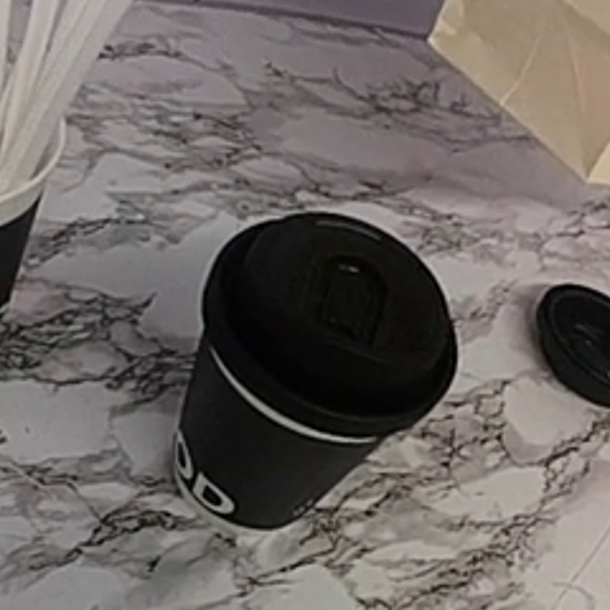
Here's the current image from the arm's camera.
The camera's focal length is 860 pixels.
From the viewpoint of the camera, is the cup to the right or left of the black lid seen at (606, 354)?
left
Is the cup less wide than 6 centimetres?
no
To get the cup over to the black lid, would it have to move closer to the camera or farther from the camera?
farther
